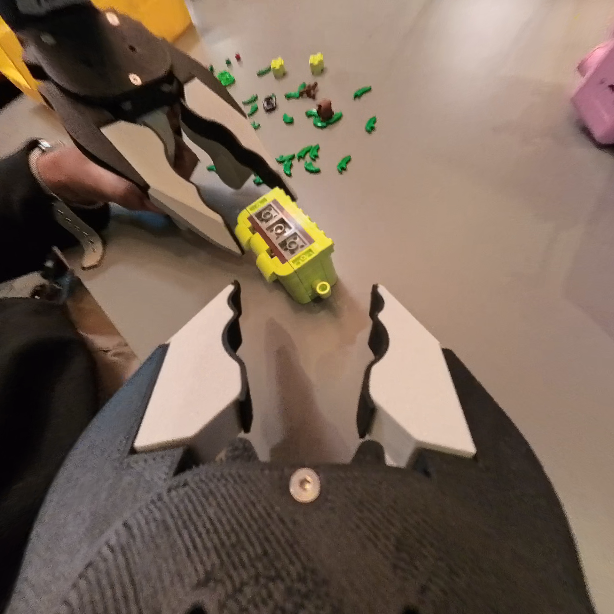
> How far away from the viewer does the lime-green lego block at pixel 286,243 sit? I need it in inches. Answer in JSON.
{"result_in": 5.9}
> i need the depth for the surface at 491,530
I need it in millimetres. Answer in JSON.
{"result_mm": 45}
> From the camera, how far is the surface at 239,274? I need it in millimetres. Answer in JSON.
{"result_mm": 202}
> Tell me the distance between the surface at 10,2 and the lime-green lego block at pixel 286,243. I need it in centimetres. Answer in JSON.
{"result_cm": 18.6}
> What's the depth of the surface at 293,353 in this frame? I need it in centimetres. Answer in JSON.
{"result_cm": 16.5}
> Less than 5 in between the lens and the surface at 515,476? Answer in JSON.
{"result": true}
